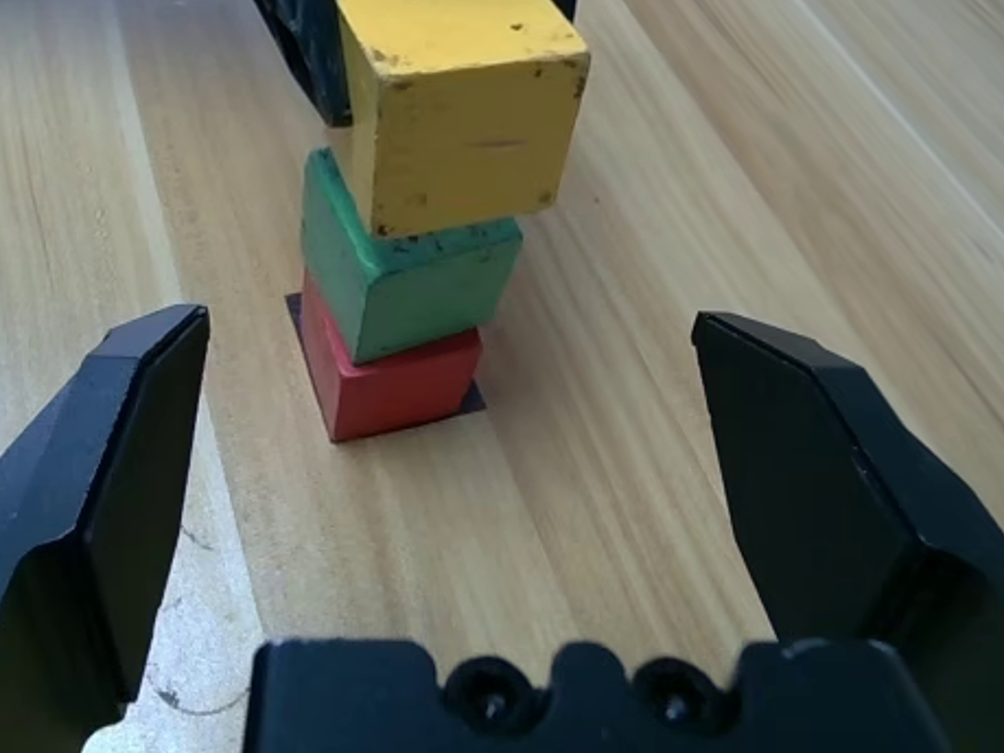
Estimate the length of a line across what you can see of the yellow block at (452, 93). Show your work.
Physical size: about 4.3 cm
Edge pixels: (351, 103), (584, 82)
Size in the image = sqrt((584 - 351)^2 + (103 - 82)^2) = 234 px
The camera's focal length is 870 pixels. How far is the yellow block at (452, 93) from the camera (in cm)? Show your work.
Distance = focal length * physical size / size in the image = 870 * 4.3 / 234 = 16.0 cm
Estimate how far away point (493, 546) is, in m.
0.240
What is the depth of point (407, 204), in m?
0.168
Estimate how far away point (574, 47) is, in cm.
15.5
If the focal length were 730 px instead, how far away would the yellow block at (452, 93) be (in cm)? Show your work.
Distance = focal length * physical size / size in the image = 730 * 4.3 / 234 = 13.4 cm
